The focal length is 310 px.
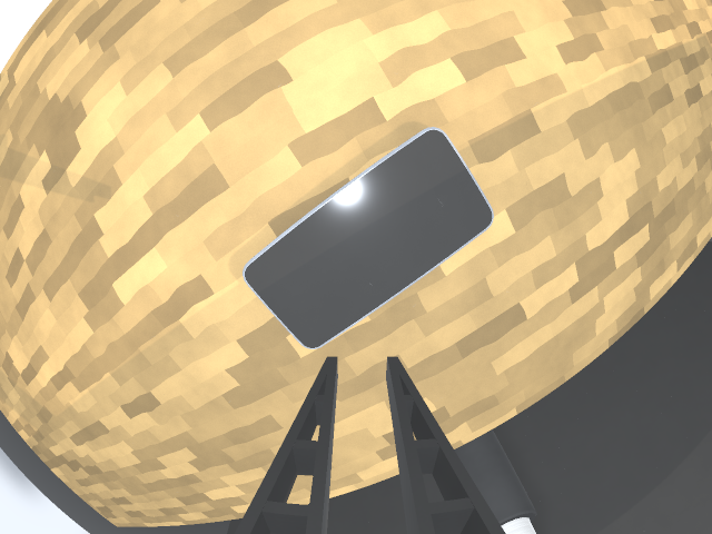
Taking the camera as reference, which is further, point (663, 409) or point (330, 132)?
point (663, 409)

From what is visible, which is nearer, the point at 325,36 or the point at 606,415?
the point at 325,36

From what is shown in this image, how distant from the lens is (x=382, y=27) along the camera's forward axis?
15.8 centimetres

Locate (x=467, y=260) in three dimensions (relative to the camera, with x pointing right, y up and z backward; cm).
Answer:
(7.6, 0.4, -20.5)

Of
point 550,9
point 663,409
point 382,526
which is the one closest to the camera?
point 550,9

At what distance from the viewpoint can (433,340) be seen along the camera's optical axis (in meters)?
0.221

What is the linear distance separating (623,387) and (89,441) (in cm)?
86.1

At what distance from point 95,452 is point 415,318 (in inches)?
17.36

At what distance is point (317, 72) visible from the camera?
166 mm

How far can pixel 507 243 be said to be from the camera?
0.202 metres

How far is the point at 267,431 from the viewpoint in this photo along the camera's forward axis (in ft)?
0.789

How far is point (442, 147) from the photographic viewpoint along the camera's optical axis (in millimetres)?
175

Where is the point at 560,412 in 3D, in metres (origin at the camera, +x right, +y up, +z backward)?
(0.393, -0.280, -0.467)

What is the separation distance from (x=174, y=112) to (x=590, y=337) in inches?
15.26

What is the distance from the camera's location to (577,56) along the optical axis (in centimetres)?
16.2

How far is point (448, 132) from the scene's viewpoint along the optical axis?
18.0 cm

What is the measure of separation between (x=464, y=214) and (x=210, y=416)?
0.262m

